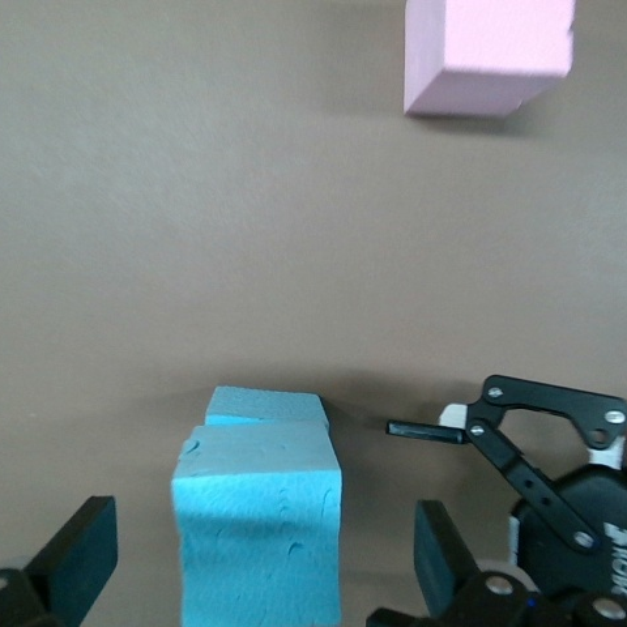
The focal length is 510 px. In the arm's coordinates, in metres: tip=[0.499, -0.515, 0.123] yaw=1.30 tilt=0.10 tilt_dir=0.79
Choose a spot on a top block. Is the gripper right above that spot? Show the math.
Top block: at (259, 529)
Going straight down, the gripper lands at: (267, 507)
Offset right in the image ≈ -0.003 m
Offset up in the image ≈ -0.008 m
Image right, in the arm's axes = (cos(yaw), sin(yaw)) = (cos(1.30), sin(1.30)) = (0.267, 0.964)
Image up, in the arm's axes = (-sin(yaw), cos(yaw)) = (-0.964, 0.267)
Move = offset right * image right + offset up * image up = -0.003 * (0.267, 0.964) + (-0.008) * (-0.964, 0.267) = (0.007, -0.005) m
New position = tip + move = (0.499, -0.515) + (0.007, -0.005) = (0.506, -0.520) m
Length of the move = sqrt(0.007^2 + (-0.005)^2) = 0.009 m
Lined up (within 0.02 m)? 0.009 < 0.02, so yes
